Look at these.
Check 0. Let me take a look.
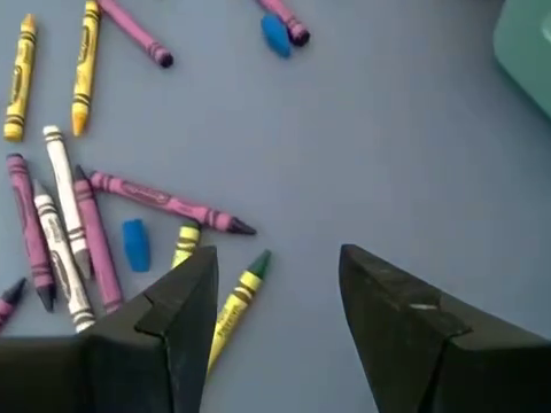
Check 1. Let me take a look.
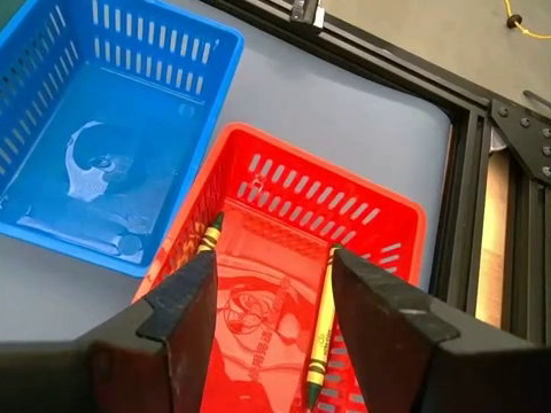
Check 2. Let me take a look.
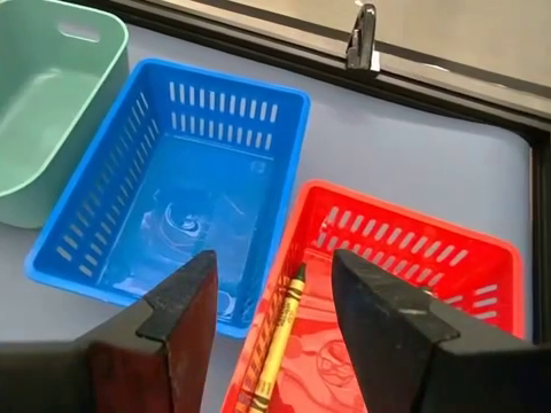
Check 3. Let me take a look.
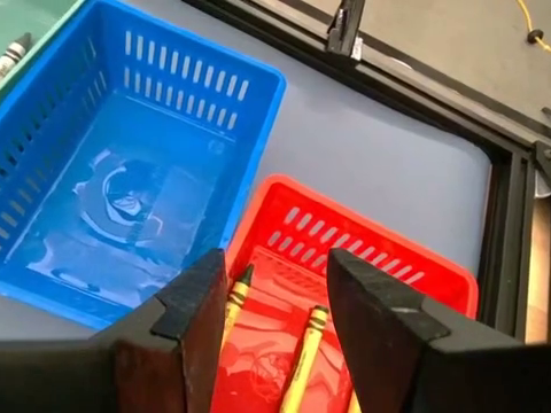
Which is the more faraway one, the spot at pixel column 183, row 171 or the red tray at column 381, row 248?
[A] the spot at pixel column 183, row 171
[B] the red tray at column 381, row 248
A
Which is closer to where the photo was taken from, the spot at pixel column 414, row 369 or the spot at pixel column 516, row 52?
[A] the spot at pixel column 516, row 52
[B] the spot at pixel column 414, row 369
B
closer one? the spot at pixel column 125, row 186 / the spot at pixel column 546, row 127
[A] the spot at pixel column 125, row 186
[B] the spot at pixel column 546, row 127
A
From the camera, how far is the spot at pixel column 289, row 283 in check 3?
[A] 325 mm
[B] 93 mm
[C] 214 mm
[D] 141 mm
C
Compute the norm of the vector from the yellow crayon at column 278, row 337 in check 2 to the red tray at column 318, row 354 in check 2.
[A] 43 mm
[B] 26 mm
B
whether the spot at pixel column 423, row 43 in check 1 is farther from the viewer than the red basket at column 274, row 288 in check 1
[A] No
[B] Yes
B
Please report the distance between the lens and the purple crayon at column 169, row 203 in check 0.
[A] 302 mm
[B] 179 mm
B
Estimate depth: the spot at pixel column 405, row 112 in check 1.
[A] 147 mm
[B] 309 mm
B
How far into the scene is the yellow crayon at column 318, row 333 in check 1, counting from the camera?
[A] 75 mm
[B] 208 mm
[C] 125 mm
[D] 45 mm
B
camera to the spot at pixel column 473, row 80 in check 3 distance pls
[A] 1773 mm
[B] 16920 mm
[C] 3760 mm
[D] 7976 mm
A
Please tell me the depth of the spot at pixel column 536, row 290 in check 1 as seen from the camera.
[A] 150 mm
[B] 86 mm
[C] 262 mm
C
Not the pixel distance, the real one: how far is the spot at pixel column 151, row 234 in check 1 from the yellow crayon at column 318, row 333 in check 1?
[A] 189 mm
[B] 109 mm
B
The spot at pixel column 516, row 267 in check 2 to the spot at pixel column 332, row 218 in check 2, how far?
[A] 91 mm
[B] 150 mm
A
